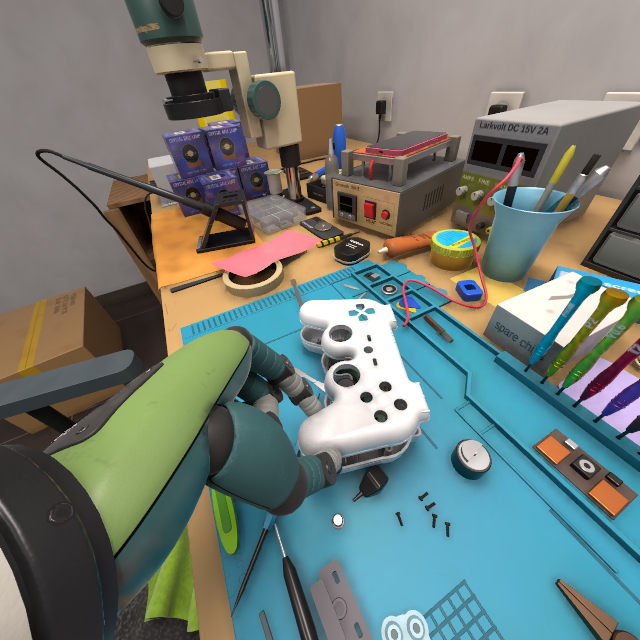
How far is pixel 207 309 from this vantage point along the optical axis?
384 mm

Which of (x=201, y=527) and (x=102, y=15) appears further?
(x=102, y=15)

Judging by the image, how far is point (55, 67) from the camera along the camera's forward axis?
110.2cm

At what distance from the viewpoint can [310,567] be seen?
0.566ft

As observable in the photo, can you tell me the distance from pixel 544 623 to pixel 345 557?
111mm

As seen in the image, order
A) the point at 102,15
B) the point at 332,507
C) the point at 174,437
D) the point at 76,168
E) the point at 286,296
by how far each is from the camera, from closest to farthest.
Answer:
the point at 174,437 < the point at 332,507 < the point at 286,296 < the point at 102,15 < the point at 76,168

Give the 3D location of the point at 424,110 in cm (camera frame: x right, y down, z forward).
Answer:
(32.8, -65.8, 84.1)

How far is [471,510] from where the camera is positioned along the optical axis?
0.19 metres

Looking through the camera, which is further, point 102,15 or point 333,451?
point 102,15

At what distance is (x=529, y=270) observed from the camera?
1.270ft

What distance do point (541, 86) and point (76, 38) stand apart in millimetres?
1675

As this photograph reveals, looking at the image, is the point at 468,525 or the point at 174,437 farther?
the point at 468,525

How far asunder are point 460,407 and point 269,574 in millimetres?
192

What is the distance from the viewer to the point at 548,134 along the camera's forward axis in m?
0.33

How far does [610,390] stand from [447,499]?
18.6cm

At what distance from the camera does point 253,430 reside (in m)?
0.09

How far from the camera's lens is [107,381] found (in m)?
0.45

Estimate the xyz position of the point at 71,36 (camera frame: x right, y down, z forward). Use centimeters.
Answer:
(-99.9, -114.0, 107.6)

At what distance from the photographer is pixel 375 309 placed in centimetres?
25.7

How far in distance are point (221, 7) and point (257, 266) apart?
1.59m

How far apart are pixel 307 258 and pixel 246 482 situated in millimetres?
408

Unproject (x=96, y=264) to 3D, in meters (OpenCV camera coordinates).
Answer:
(-1.306, -0.324, 1.565)

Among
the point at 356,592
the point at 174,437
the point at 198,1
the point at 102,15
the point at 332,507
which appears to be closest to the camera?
the point at 174,437
